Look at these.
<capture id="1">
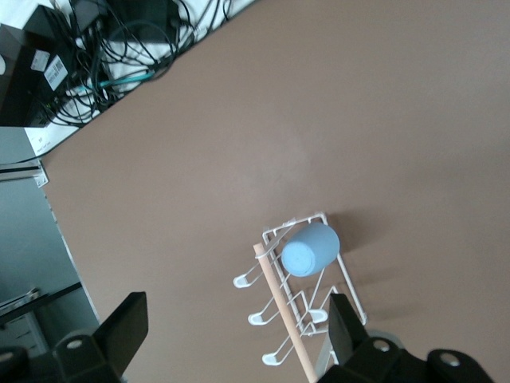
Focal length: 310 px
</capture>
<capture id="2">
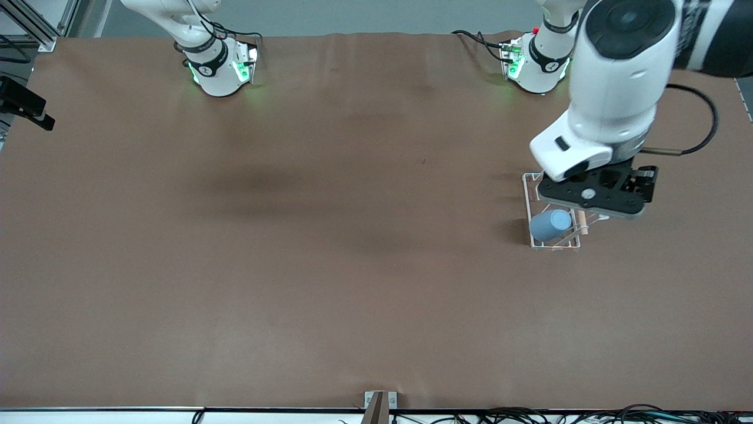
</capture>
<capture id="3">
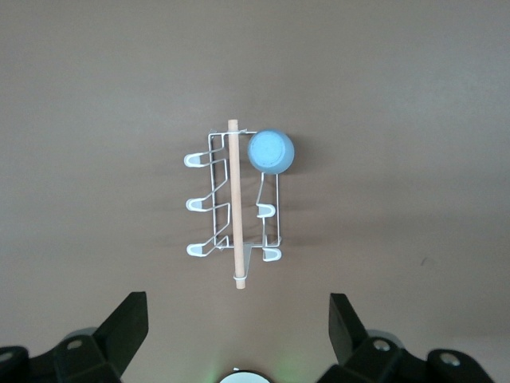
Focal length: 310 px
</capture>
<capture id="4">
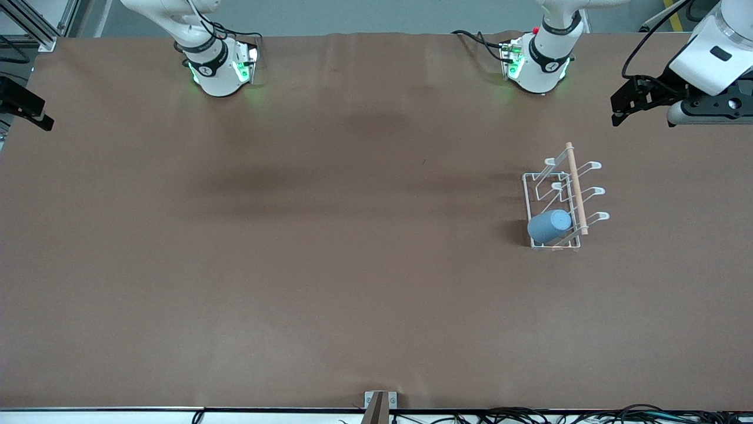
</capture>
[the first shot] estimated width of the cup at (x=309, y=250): 0.064 m.
